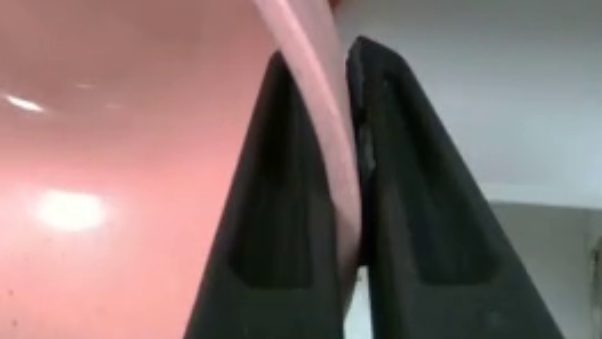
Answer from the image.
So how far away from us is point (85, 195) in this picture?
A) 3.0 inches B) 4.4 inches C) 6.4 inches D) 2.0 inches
C
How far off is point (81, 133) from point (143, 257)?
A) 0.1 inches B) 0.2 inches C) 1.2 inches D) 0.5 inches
C
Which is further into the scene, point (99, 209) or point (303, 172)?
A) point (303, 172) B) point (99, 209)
B
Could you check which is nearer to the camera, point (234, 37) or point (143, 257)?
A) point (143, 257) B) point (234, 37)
B
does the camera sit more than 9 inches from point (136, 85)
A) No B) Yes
A
